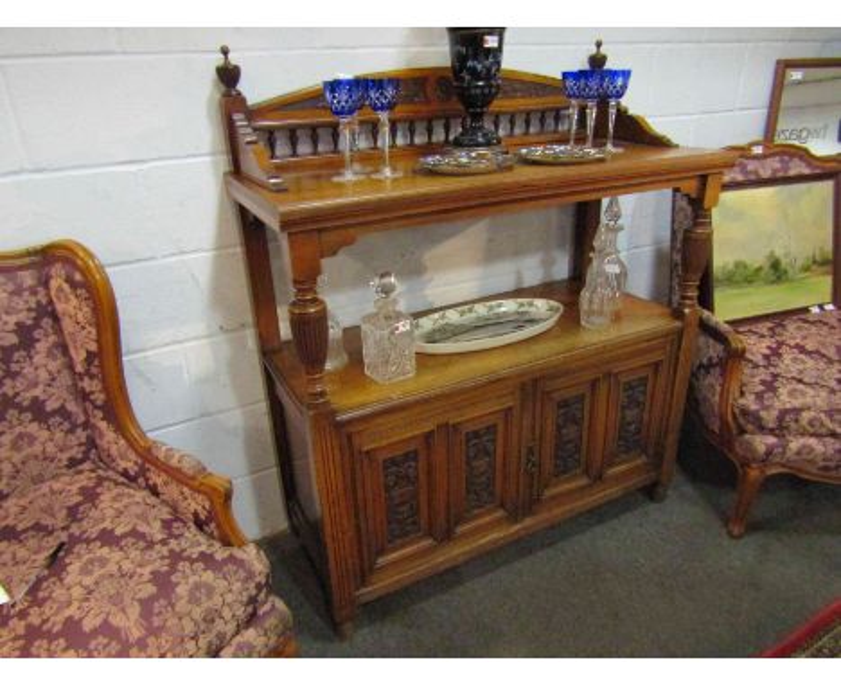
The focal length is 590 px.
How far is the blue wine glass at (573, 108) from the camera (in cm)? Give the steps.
Edge pixels: (566, 70), (574, 146)
Actual size ≈ 17.4 cm
Apparent size = √((574 − 566)² + (146 − 70)²) = 76 px
Depth = focal length × actual size / apparent size = 590 × 17.4 / 76 = 135.1 cm
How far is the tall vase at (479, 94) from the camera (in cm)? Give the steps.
Edge pixels: (475, 27), (475, 148)
Actual size ≈ 26.5 cm
Apparent size = 148 − 27 = 121 px
Depth = focal length × actual size / apparent size = 590 × 26.5 / 121 = 129.2 cm
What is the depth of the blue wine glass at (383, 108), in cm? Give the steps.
Edge pixels: (382, 77), (382, 179)
Actual size ≈ 20.3 cm
Apparent size = 179 − 77 = 102 px
Depth = focal length × actual size / apparent size = 590 × 20.3 / 102 = 117.4 cm
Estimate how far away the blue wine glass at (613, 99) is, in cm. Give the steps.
Edge pixels: (622, 68), (606, 150)
Actual size ≈ 18.9 cm
Apparent size = √((622 − 606)² + (150 − 68)²) = 84 px
Depth = focal length × actual size / apparent size = 590 × 18.9 / 84 = 132.8 cm
